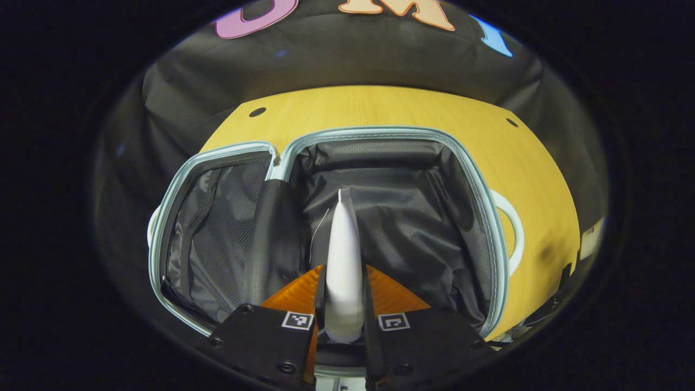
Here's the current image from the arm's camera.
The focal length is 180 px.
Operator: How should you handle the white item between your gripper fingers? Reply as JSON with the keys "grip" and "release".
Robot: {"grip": "hold it gently but steadily so it doesn't slip or get squashed", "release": "lower it close to the lining before opening the fingers"}
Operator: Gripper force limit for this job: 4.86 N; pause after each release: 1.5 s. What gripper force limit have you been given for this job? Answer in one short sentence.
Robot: The gripper force limit is 4.86 N.
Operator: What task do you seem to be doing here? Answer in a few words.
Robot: Packing or unpacking a suitcase
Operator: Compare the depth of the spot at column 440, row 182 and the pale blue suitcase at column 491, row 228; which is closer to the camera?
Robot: the pale blue suitcase at column 491, row 228
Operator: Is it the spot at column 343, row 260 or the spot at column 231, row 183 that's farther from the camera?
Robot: the spot at column 231, row 183
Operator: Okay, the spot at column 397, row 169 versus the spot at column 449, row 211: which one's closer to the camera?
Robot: the spot at column 449, row 211
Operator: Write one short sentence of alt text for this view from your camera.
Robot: A gripper holds a slim white object over an open, black-lined suitcase on a yellow wooden table.
